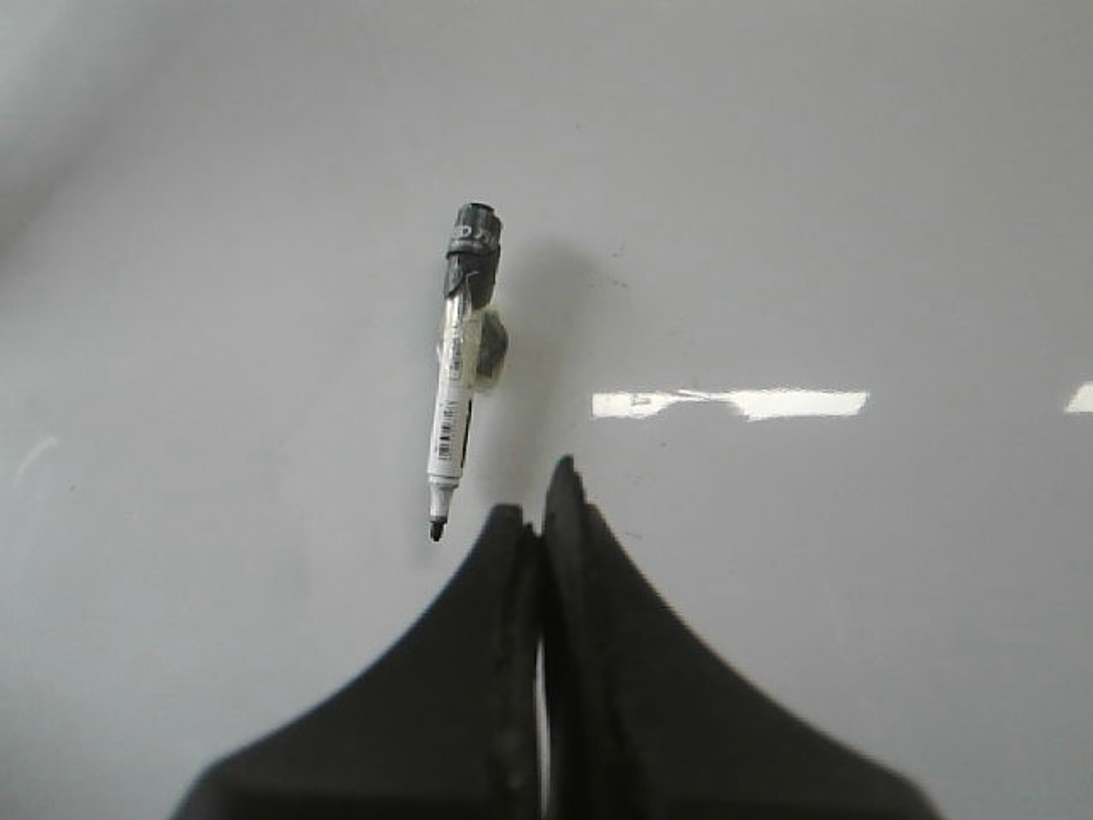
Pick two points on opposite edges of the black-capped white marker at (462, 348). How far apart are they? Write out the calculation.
Physical size ≈ 13.7 cm
Edge pixels: (442, 536), (479, 203)
Size in pixels = sqrt((479 - 442)^2 + (536 - 203)^2) = 335 px
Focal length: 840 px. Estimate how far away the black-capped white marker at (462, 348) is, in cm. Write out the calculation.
Depth = focal length * physical size / size in pixels = 840 * 13.7 / 335 = 34.4 cm
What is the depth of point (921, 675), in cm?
35.5
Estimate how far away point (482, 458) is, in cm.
36.3
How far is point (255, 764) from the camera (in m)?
0.06
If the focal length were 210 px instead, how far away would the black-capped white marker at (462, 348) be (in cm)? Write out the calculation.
Depth = focal length * physical size / size in pixels = 210 * 13.7 / 335 = 8.6 cm
